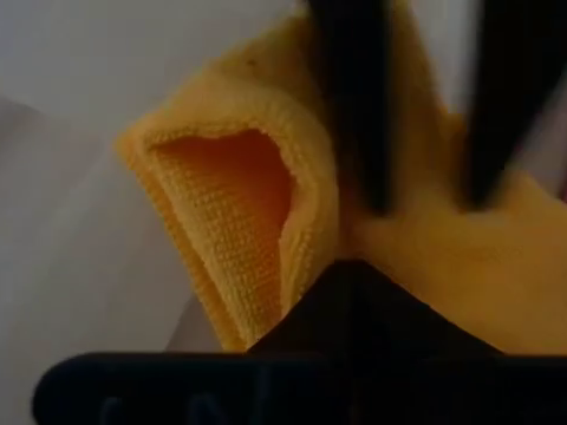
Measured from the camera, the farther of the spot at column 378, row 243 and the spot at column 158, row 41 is the spot at column 158, row 41.
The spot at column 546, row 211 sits 9.5 cm from the camera.
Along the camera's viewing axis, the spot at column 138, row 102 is 12.1 cm out.
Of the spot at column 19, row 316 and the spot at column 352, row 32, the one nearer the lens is the spot at column 352, row 32.
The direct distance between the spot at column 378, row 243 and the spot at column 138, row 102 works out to 8.4 cm.
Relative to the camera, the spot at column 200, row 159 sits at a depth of 9.0 cm.
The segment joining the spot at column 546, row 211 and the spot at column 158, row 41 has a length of 12.7 cm.
